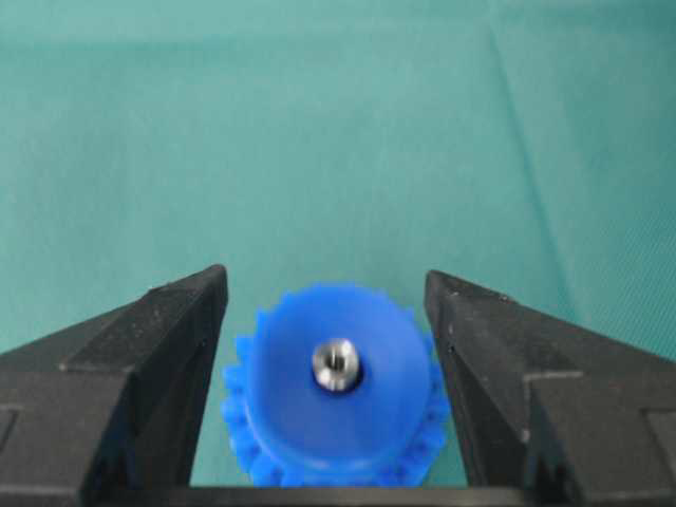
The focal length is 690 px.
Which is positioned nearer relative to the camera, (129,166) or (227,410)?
(227,410)

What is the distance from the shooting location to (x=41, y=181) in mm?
254

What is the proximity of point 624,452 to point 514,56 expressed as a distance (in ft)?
0.777

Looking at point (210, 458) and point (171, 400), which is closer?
point (171, 400)

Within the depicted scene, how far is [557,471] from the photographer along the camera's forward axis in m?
0.086

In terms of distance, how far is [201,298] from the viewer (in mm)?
130

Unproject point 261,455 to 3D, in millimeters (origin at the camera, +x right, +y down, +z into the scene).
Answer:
(-19, 51, 181)

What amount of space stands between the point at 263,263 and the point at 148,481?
0.433ft

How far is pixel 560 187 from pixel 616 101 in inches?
2.00

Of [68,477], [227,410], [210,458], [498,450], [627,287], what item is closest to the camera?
[68,477]

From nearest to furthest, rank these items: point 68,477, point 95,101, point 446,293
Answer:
point 68,477 < point 446,293 < point 95,101

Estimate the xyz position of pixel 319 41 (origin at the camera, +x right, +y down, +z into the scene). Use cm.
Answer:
(-0.6, -9.3, 28.8)

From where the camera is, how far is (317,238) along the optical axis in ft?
0.803

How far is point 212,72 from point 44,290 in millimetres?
110

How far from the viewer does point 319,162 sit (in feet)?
0.852

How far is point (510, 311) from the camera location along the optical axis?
0.403ft

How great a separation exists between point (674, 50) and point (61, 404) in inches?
11.50

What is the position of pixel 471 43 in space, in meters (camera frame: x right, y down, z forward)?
(0.058, -0.093, 0.289)

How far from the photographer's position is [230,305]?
232 mm

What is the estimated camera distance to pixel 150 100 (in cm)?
27.2

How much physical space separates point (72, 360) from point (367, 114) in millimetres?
195

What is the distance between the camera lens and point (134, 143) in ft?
0.861
